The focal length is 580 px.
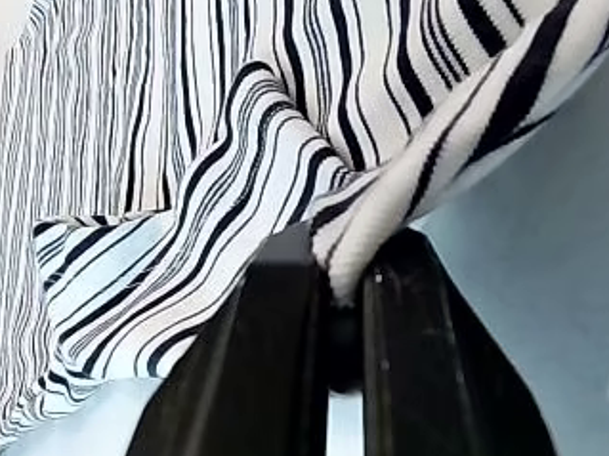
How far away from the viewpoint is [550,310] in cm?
8.8

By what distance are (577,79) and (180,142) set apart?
152mm

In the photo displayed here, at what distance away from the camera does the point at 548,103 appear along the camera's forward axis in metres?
0.076

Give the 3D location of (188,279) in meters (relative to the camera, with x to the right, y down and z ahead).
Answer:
(-0.030, 0.013, 0.157)

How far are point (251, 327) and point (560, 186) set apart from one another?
0.056m

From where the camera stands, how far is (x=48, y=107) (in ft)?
1.228

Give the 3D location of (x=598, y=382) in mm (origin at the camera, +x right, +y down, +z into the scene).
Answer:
(43, 23, 82)

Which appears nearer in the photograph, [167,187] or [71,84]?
[167,187]

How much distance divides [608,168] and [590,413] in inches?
1.45

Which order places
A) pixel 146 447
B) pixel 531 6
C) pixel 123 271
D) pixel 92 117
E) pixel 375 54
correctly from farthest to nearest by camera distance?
pixel 92 117, pixel 123 271, pixel 375 54, pixel 531 6, pixel 146 447

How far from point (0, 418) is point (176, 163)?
20.3 centimetres

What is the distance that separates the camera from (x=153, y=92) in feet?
0.784

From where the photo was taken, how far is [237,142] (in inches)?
6.12

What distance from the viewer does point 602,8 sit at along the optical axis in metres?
0.073

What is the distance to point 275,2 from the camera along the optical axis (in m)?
0.170

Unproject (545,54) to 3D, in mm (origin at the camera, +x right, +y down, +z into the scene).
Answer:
(32, -23, 74)

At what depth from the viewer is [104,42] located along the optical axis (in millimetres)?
311

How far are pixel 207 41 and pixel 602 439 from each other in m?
0.176

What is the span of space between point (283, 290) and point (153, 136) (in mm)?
172

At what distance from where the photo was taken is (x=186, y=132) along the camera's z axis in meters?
0.204

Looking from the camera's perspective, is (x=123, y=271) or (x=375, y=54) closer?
(x=375, y=54)

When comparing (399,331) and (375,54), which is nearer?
(399,331)

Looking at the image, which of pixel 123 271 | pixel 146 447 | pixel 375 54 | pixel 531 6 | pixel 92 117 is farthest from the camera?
pixel 92 117
